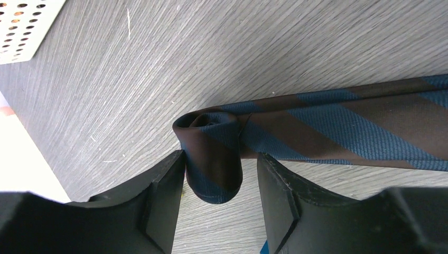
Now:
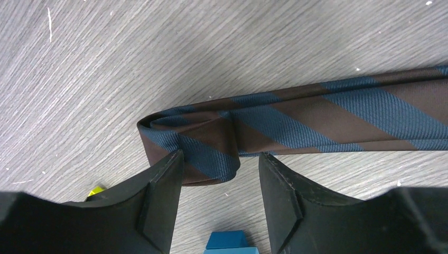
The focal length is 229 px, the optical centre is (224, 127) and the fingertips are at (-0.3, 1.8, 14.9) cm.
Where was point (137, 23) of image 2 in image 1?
[201, 15]
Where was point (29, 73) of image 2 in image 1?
[113, 68]
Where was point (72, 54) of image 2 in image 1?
[145, 50]
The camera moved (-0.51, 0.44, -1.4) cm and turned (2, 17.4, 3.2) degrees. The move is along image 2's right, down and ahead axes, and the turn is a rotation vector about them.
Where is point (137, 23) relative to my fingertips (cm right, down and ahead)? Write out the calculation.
Match in image 1: (201, 15)
Lens distortion: small
With the camera's turn undone = (201, 15) rotated by (-2, -17.4, -3.2) degrees = (121, 19)
Parallax in x = 121 - 137 = -16 px
Pixels from centre = 121 - 224 = -103 px
Depth = (focal length × move right - pixels from centre × move ahead) / parallax = (229 × (-0.51) - (-103) × (-1.4)) / (-16) = (-116.79 - 144.2) / (-16) = -260.99 / (-16) = 16.3 cm
Right of the camera = (x - centre x) × depth / focal length = (137 - 224) × 16.3 / 229 = -6.2 cm
Down from the camera = (y - centre y) × depth / focal length = (23 - 127) × 16.3 / 229 = -7.4 cm
Offset = (right, down, depth) - fingertips = (-6.2, -7.4, 16.3) - (-0.3, 1.8, 14.9) = (-5.9, -9.2, 1.4) cm
Between the fingers? no
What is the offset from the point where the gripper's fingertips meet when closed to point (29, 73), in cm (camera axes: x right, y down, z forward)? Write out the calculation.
Match in image 1: (113, 68)
Lens distortion: small, but the shift is too small to rely on once the turn is undone
Depth ≈ 20.9 cm
Right of the camera ≈ -18.0 cm
Down from the camera ≈ -5.0 cm
Offset = (right, down, depth) - fingertips = (-18.0, -5.0, 20.9) - (-0.3, 1.8, 14.9) = (-17.7, -6.8, 6.0) cm
Between the fingers? no
